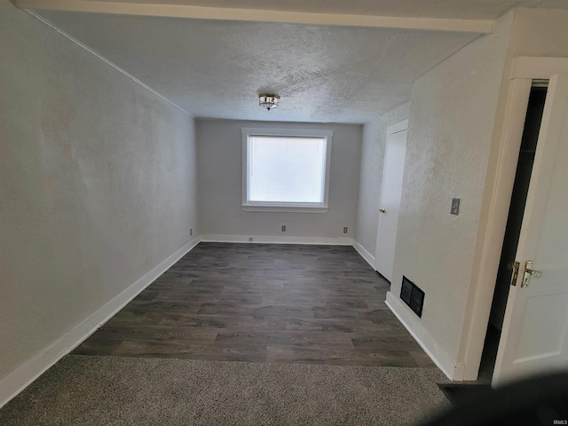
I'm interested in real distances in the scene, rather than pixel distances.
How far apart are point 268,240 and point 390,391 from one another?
3.45 metres

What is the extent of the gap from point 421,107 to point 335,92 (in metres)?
0.94

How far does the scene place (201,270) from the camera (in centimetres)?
340

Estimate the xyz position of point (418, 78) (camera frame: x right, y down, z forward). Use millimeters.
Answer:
(1205, -1205, 2154)

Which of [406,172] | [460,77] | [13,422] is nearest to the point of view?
[13,422]

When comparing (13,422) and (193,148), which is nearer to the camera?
(13,422)

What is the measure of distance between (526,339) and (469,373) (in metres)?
0.41

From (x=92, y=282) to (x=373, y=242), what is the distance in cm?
351

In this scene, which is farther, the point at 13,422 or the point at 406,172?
the point at 406,172

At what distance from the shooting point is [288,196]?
15.6 ft

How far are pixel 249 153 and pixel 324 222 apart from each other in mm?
1971

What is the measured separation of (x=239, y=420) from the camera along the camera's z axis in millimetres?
1352

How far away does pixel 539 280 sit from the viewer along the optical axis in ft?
4.58

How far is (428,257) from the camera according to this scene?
77.4 inches

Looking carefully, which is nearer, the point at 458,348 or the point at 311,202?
the point at 458,348

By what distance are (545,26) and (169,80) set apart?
9.42ft

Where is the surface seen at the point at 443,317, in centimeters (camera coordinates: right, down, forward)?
(118, 77, 177)

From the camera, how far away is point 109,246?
2.23 m

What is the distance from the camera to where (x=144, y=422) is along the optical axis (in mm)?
1331

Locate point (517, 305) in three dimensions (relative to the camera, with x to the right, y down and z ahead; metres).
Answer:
(1.37, 0.54, 1.41)

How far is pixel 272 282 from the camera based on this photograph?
3076 mm

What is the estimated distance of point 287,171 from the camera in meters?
4.66

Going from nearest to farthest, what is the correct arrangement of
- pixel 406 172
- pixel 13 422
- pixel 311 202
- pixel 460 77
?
pixel 13 422 < pixel 460 77 < pixel 406 172 < pixel 311 202
